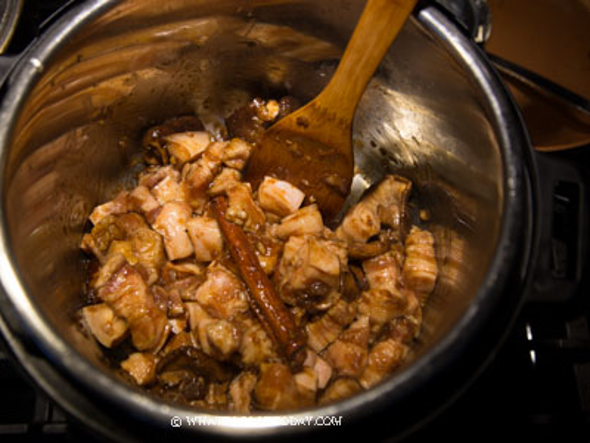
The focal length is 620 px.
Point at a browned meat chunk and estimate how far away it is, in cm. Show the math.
Position in the image: (136, 309)
Edges: (115, 272), (160, 347)
Apparent size = sqrt((160 - 115)^2 + (347 - 272)^2) = 87 px
Physical size ≈ 4.6 cm
Depth = focal length * physical size / apparent size = 620 * 4.6 / 87 = 32.8 cm
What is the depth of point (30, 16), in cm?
40.6
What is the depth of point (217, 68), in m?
0.388
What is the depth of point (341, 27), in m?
0.348
